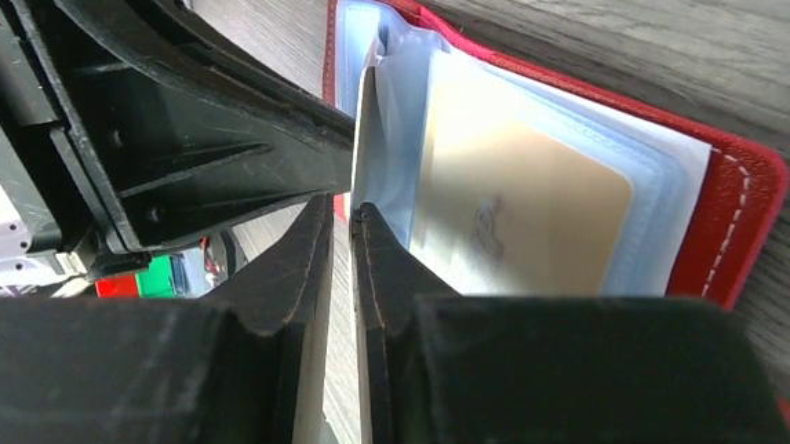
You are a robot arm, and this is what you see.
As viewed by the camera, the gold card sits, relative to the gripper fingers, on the right.
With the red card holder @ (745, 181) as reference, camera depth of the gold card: farther.
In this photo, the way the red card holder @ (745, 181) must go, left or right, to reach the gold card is left.
